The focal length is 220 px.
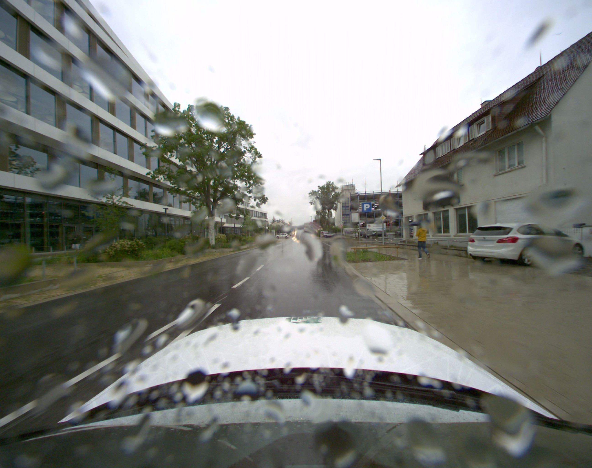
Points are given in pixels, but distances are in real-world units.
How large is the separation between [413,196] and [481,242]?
15.2 meters

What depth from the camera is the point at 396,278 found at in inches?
276

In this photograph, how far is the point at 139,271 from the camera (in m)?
9.31

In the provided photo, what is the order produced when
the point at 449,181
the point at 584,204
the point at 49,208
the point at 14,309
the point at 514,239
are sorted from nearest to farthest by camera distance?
the point at 14,309 < the point at 514,239 < the point at 584,204 < the point at 449,181 < the point at 49,208

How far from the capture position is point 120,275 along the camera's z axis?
8.34 metres

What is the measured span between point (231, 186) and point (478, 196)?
1999cm

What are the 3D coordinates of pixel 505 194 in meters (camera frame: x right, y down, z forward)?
(11.74, -2.15, 12.67)

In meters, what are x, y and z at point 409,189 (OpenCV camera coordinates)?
(11.54, -4.53, 23.35)

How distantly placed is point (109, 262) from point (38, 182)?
15.8 meters

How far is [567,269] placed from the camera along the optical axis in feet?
23.0

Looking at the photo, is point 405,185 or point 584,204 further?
point 405,185

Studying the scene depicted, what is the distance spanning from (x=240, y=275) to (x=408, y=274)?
5976mm

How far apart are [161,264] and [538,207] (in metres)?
19.3

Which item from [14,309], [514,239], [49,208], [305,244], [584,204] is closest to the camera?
[14,309]

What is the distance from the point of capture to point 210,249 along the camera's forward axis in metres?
19.1

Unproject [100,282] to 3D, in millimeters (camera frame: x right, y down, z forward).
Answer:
(-6561, 1610, 7286)

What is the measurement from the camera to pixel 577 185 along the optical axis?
1033 centimetres

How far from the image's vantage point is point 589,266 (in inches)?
282

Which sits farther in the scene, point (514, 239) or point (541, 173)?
point (541, 173)

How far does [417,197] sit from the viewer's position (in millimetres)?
22140

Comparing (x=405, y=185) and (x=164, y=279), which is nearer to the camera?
(x=164, y=279)

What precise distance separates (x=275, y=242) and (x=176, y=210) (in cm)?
1809

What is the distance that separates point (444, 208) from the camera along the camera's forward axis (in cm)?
1792
